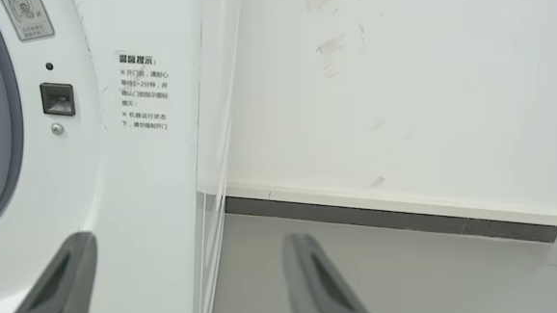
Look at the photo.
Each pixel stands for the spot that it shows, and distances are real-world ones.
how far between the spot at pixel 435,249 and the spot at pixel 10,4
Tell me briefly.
Roughly 36.3 inches.

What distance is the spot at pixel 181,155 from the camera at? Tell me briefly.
Roughly 12.4 inches from the viewpoint.

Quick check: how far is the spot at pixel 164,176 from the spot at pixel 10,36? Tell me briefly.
I get 5.4 inches.

